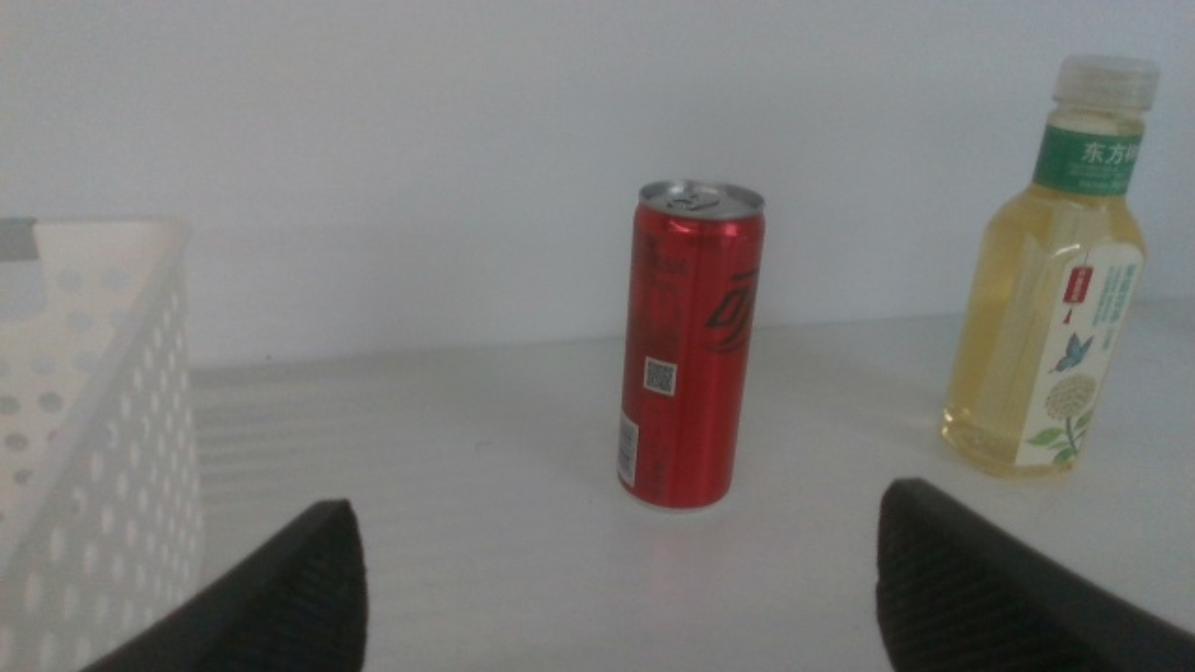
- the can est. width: 5.3 cm
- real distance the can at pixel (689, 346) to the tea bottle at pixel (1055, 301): 17.9 cm
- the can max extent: 15.0 cm
